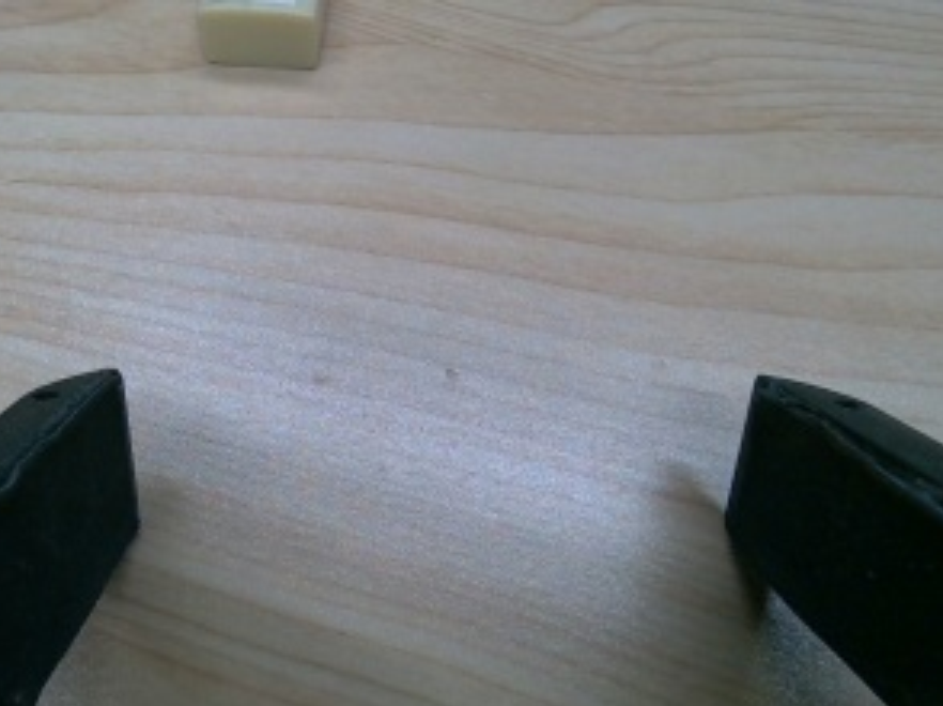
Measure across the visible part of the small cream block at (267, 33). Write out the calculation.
True size: about 2.4 cm
Edge pixels: (200, 33), (322, 33)
Size in pixels = 322 - 200 = 122 px
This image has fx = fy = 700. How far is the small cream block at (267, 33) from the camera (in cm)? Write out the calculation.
Distance from the camera = focal length * true size / size in pixels = 700 * 2.4 / 122 = 13.8 cm
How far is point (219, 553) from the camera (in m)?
0.10
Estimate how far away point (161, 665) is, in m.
0.09
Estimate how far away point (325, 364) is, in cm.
11.1
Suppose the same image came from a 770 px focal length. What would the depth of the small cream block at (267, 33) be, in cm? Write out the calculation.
Distance from the camera = focal length * true size / size in pixels = 770 * 2.4 / 122 = 15.1 cm
